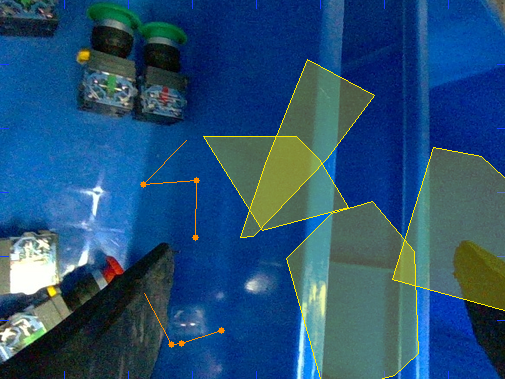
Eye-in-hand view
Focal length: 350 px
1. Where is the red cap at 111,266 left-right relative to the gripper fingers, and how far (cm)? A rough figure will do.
13 to the left
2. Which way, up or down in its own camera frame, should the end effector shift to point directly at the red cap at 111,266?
down
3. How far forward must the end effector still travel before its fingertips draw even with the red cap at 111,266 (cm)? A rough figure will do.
10
